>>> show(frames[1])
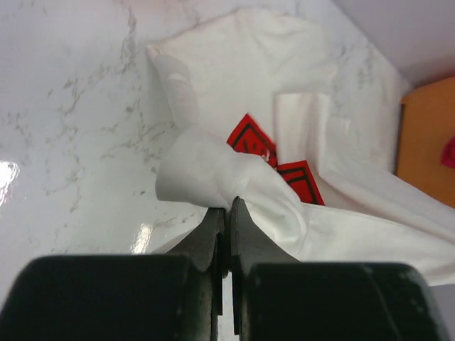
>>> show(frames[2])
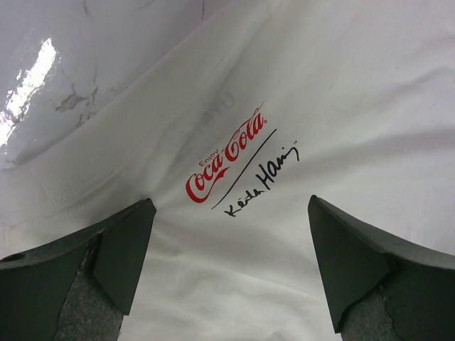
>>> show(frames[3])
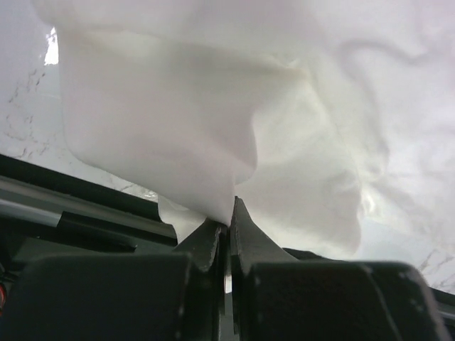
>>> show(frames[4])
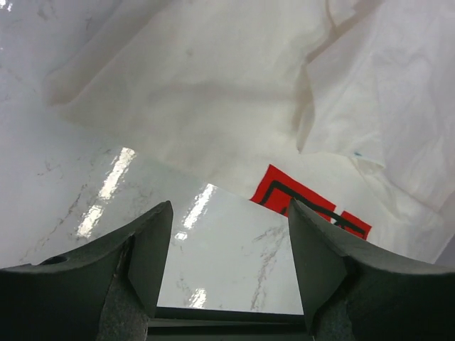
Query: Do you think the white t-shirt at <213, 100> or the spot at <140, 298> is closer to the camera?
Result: the spot at <140, 298>
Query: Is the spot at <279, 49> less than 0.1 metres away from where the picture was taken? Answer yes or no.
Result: no
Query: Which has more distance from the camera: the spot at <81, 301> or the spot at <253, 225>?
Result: the spot at <253, 225>
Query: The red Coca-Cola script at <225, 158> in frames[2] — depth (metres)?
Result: 0.162 metres
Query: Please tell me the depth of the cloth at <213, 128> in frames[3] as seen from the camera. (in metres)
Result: 0.157 metres
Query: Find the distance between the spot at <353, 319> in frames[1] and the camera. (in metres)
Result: 0.029 metres
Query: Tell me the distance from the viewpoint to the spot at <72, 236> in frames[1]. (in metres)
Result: 0.320 metres
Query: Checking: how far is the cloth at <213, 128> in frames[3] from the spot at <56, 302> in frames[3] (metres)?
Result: 0.132 metres
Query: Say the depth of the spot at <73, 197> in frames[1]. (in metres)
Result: 0.323 metres
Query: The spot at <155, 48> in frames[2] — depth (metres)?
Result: 0.128 metres
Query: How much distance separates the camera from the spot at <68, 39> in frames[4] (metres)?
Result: 0.150 metres
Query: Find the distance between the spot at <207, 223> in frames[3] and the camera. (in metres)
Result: 0.107 metres
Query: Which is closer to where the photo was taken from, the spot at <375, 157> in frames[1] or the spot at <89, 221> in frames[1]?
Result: the spot at <89, 221> in frames[1]
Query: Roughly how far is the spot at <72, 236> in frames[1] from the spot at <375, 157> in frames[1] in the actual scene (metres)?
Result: 0.640 metres
